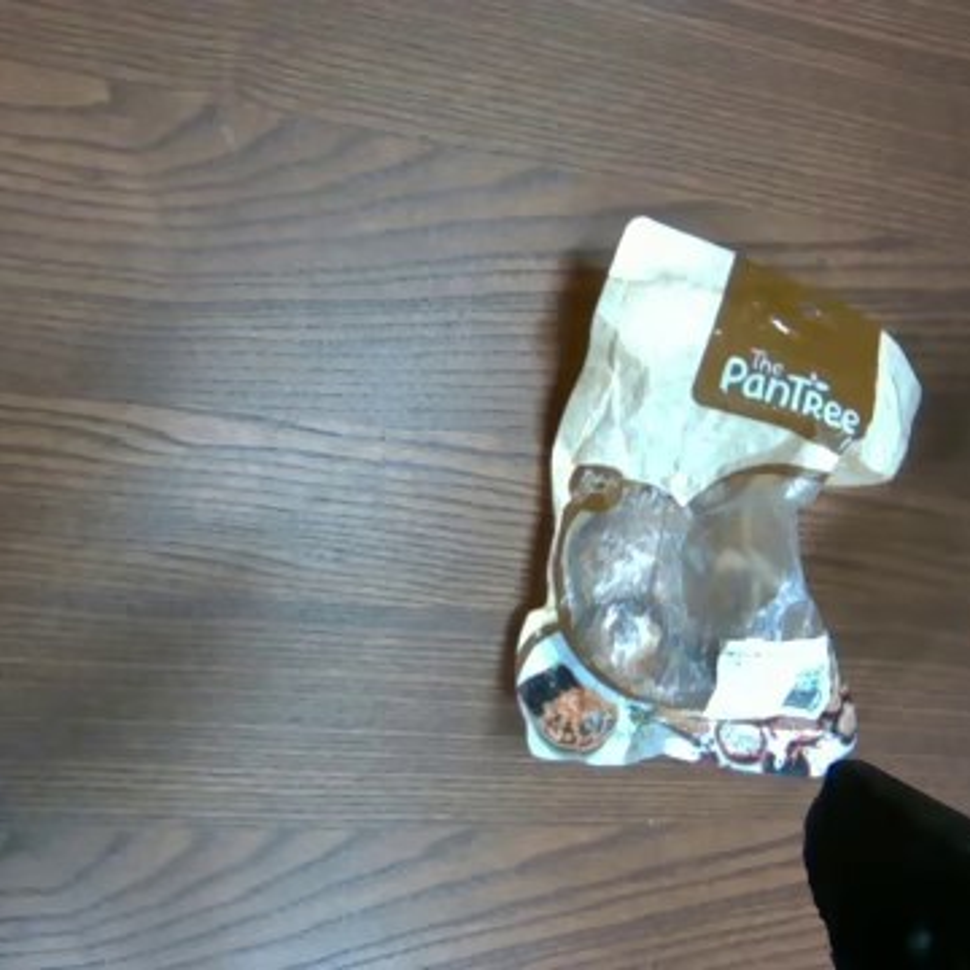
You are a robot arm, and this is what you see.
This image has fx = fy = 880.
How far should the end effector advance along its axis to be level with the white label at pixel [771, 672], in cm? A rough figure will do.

21

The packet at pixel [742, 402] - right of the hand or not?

Yes

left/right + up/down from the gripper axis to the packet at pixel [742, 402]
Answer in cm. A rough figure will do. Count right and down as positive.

[13, 4]

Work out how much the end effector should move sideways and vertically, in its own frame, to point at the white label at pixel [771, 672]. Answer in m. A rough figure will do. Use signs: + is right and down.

[0.15, 0.15]

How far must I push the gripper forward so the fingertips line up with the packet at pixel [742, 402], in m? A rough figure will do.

0.24

